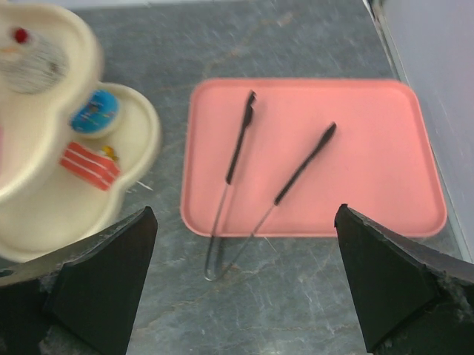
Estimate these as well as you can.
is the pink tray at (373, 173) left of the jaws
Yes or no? no
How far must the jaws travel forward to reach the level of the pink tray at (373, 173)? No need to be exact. approximately 17 centimeters
